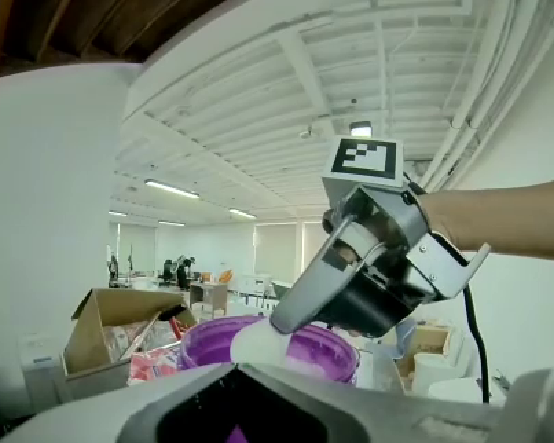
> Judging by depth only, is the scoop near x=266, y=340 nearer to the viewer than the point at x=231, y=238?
yes
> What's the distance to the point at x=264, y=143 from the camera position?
About 2.69 metres.
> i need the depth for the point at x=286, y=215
The depth is 4.62 metres.
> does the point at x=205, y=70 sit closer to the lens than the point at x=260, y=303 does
yes
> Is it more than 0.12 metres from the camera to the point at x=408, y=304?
yes
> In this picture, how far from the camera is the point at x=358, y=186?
About 0.16 metres.
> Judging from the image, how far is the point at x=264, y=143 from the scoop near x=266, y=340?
It comes to 2.77 metres.
